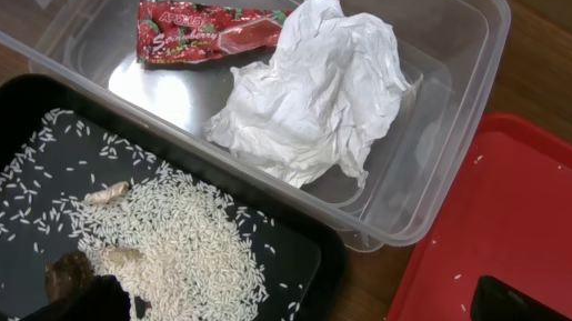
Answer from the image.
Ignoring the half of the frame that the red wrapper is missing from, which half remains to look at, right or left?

left

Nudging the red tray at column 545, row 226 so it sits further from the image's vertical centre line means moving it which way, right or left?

right

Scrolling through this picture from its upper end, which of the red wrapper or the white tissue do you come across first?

the red wrapper

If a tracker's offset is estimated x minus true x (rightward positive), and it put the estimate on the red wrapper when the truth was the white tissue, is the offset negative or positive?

negative

